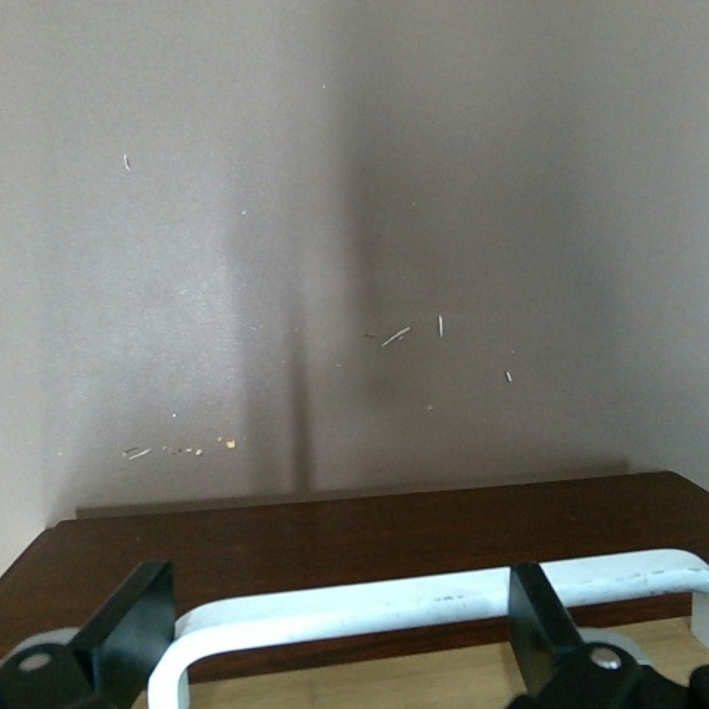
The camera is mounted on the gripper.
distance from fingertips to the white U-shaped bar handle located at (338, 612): 1.7 cm
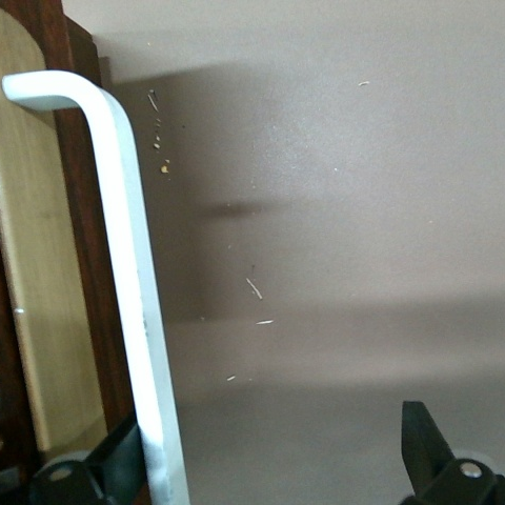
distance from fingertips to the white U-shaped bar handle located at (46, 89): 14.1 cm
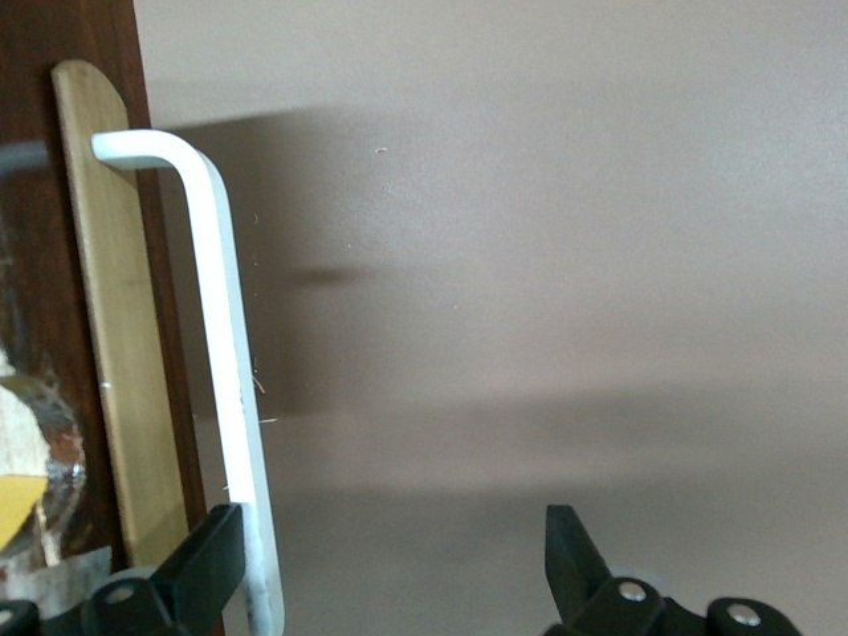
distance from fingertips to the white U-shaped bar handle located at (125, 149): 13.7 cm
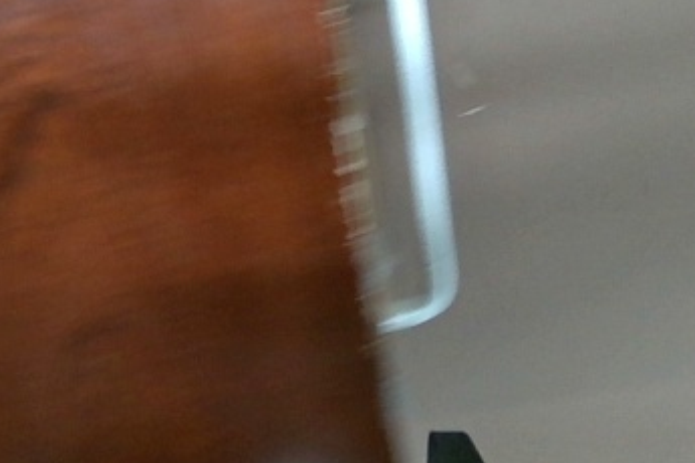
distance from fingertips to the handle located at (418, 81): 34.5 cm
